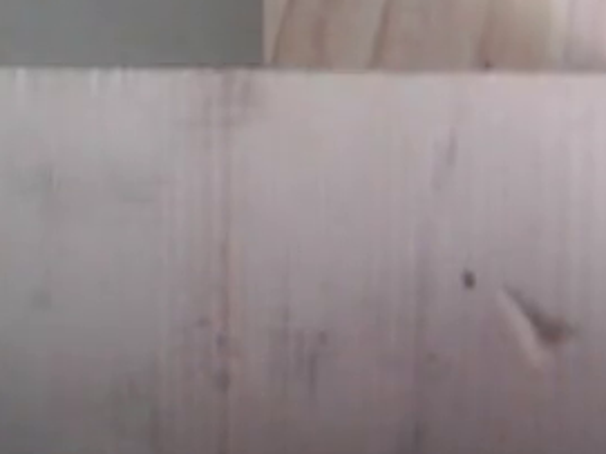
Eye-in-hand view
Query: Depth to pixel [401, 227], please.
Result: 8.9 cm
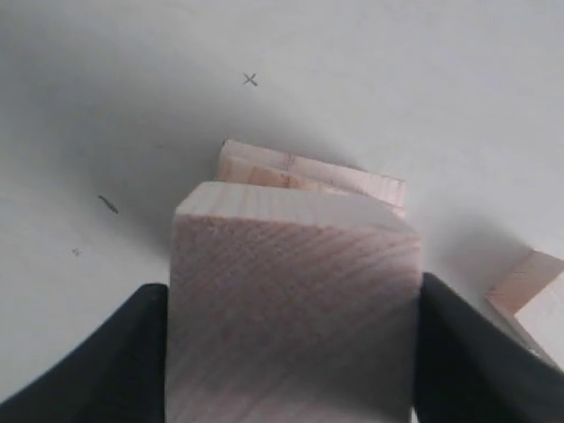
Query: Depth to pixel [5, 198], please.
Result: 31.2 cm
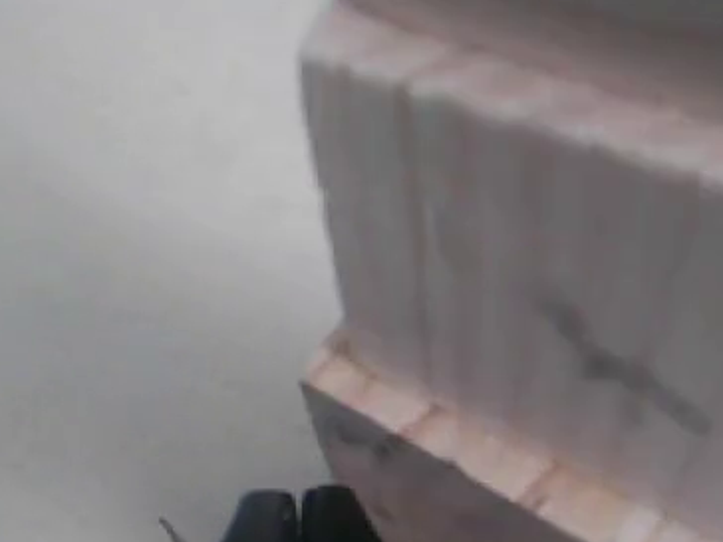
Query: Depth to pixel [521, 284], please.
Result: 7.6 cm
